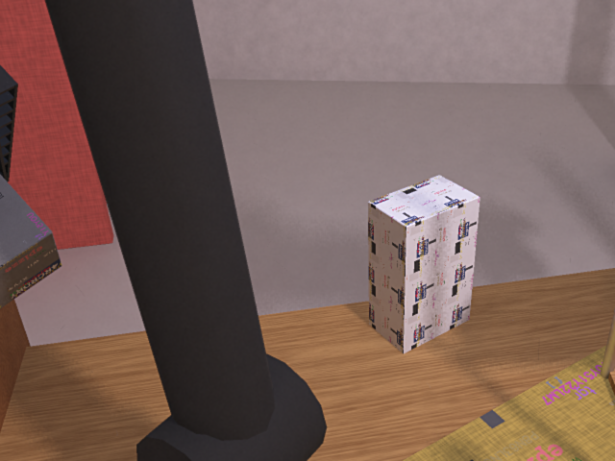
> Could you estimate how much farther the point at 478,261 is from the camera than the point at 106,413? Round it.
127 cm.
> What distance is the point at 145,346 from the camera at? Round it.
80 cm.
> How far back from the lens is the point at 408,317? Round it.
74 cm.
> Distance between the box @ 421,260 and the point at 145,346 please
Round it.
33 cm.
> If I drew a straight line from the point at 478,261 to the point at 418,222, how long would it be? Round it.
137 cm.
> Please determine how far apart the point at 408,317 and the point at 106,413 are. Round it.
33 cm.
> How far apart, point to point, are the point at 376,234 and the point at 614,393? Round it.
29 cm.
